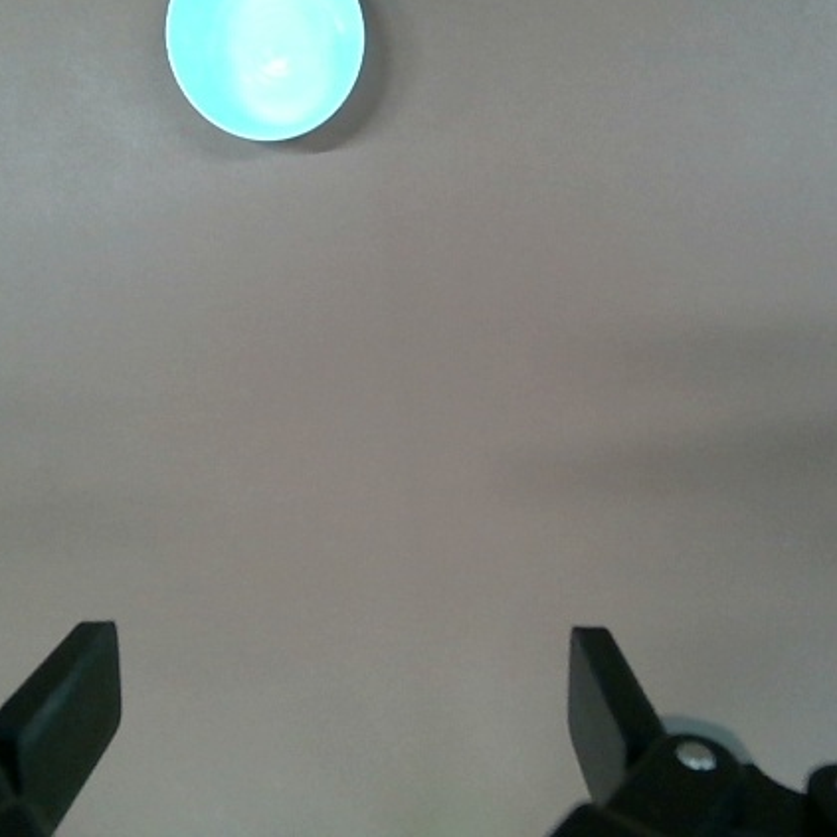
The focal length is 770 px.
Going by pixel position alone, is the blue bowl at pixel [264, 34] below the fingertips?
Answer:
No.
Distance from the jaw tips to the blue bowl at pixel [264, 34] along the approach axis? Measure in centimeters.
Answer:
35.3 cm.
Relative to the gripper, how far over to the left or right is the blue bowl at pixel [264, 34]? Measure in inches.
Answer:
2.9 in to the left.
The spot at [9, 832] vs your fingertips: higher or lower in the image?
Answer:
Lower.
